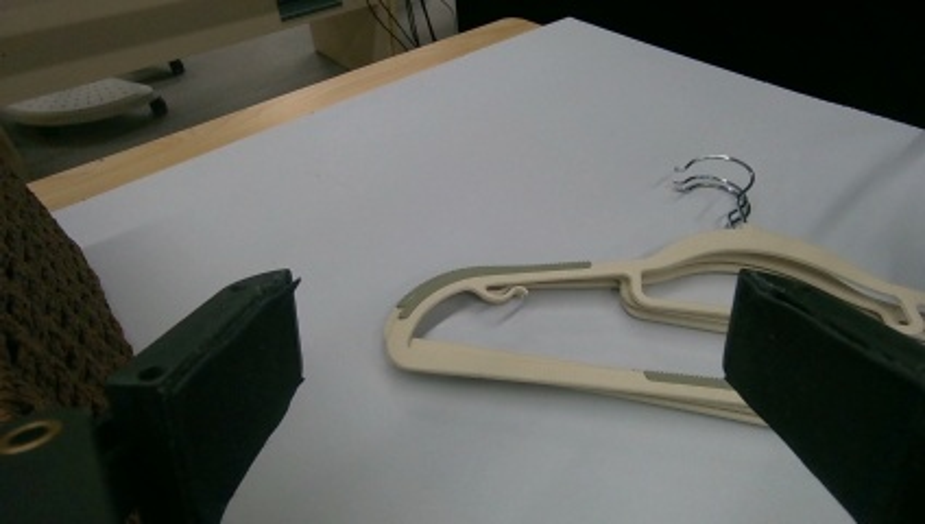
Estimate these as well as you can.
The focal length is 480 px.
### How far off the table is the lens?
22.6 cm

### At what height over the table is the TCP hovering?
14.0 cm

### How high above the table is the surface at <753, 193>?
0.0 cm

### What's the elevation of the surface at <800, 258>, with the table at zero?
1.5 cm

